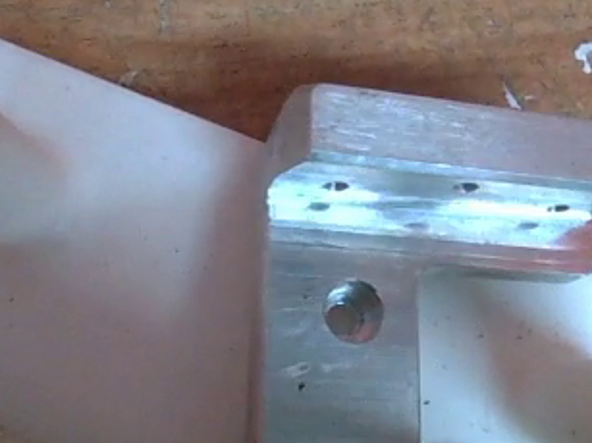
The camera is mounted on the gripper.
the bracket at 450,170 distance from viewpoint (mm): 86
pixel 274,442 distance from viewpoint (mm): 85
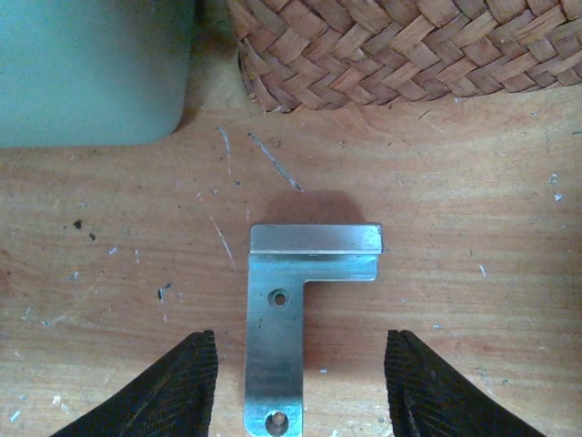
the wicker basket at 400,50 distance from viewpoint (mm): 112
the flat L-shaped metal bracket at 282,309 distance from viewpoint (mm): 125
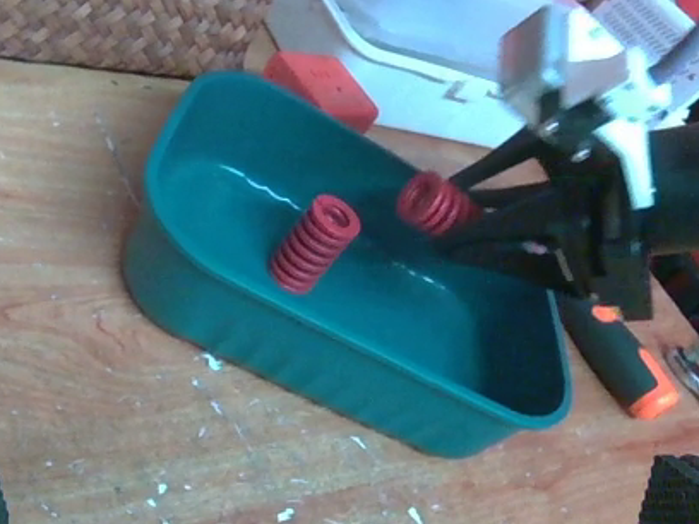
the teal tray at 273,333 distance from viewpoint (mm): 294
pixel 662,360 distance from viewpoint (mm): 593
